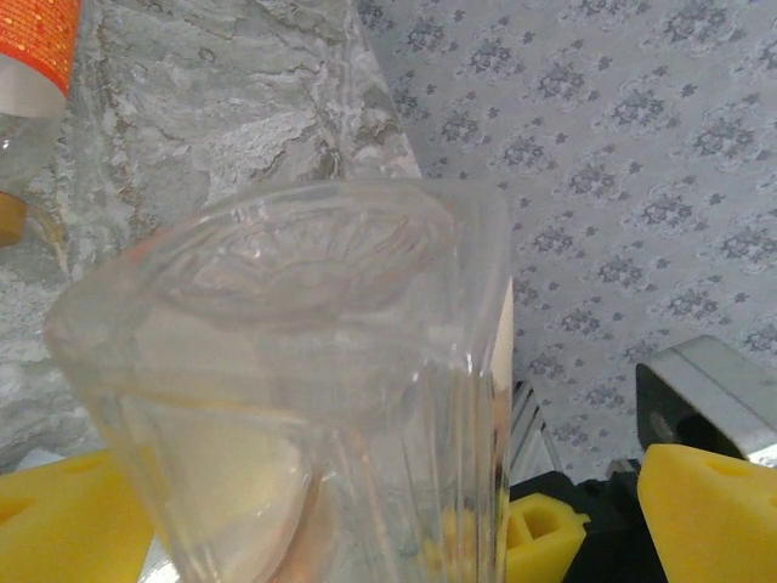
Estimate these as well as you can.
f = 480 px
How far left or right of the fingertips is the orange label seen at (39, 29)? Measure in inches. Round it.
Around 6 inches left.
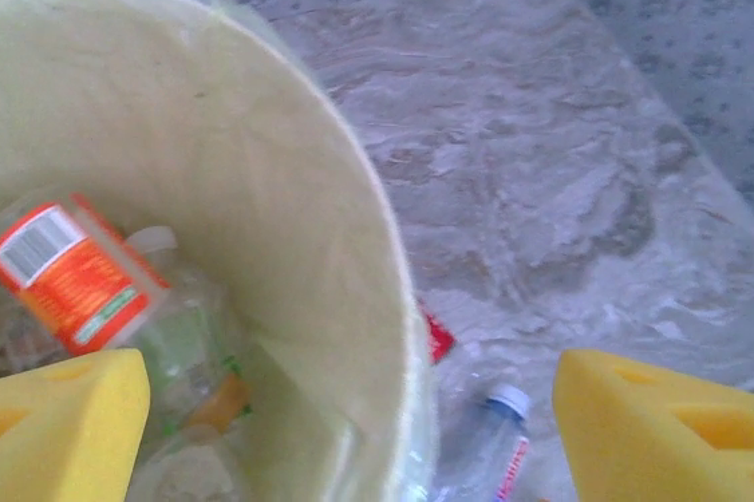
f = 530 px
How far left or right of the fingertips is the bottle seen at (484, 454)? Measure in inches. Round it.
Around 4 inches right.
